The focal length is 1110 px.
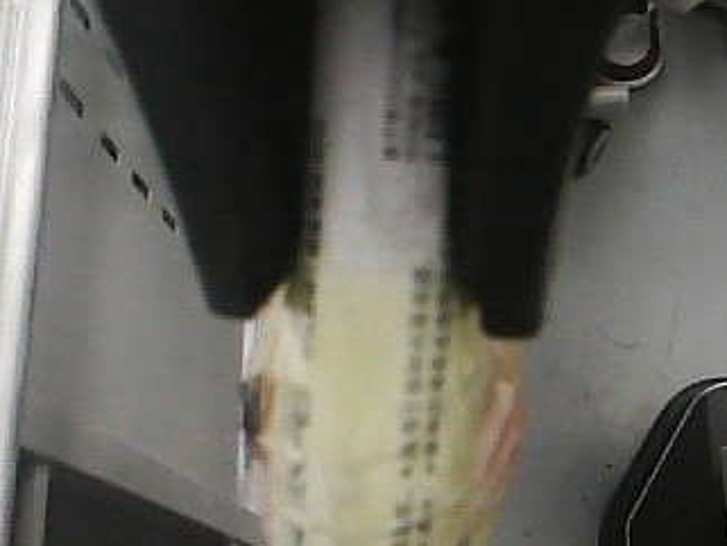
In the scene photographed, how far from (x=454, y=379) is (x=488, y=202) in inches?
0.65

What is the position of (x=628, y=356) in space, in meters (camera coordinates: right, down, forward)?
(0.260, 0.083, 1.096)

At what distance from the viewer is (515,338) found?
94 millimetres

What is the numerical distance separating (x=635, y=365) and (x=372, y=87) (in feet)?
3.42

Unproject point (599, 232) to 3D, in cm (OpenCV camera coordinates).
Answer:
(24.2, -4.1, 115.0)

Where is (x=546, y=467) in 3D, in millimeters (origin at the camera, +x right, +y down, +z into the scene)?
(176, 187, 1062)

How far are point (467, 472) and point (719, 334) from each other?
105.3cm

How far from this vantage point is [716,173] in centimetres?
115.7

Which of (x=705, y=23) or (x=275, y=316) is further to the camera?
(x=705, y=23)

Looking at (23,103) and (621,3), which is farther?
(23,103)

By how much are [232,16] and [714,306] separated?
1084 millimetres

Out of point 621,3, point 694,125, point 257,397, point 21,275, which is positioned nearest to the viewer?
point 621,3

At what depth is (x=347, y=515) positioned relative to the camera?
9.3 centimetres

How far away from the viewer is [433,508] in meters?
0.10

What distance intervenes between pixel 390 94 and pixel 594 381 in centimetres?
103.4

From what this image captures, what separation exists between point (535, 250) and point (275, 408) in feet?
0.09

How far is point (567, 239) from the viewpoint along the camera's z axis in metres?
1.15

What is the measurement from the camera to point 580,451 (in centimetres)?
106.4

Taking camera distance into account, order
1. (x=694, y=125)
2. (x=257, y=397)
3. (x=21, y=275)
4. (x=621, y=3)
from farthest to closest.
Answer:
(x=694, y=125) → (x=21, y=275) → (x=257, y=397) → (x=621, y=3)

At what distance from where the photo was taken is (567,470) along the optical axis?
105.9 cm

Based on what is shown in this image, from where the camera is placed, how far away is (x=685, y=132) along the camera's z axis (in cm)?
117.7

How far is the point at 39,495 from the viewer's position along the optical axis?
0.38m
